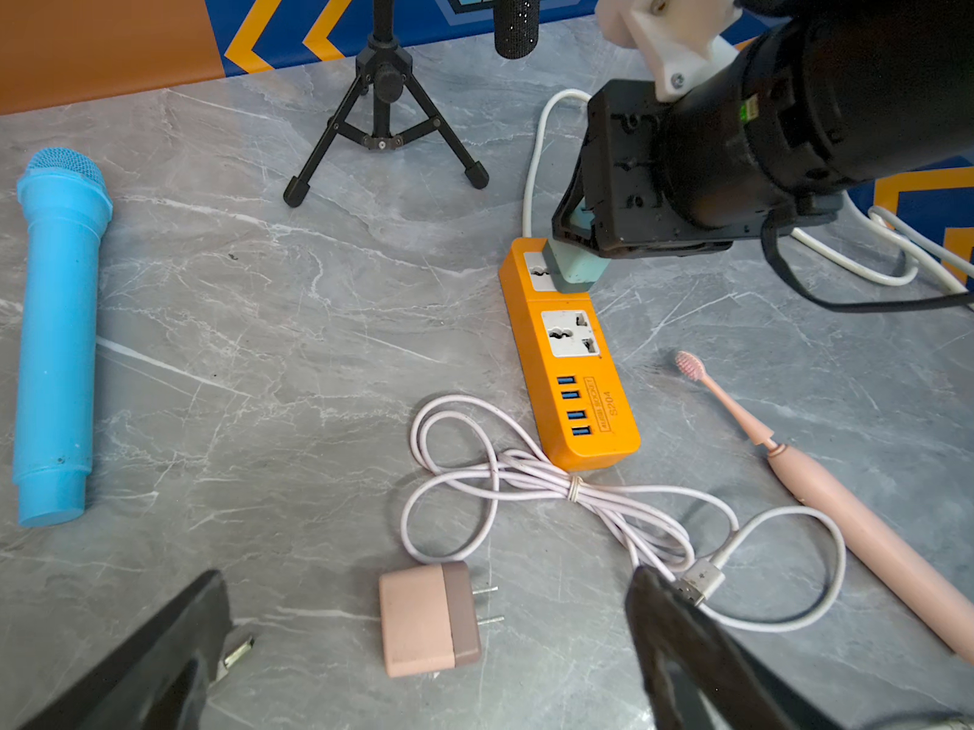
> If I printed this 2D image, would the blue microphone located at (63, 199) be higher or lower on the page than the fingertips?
higher
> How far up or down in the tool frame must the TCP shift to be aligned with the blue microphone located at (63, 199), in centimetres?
5.4 up
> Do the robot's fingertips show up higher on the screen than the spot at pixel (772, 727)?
yes
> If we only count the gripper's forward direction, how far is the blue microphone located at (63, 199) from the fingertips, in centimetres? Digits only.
21.4
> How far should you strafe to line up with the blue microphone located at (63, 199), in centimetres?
23.5 left
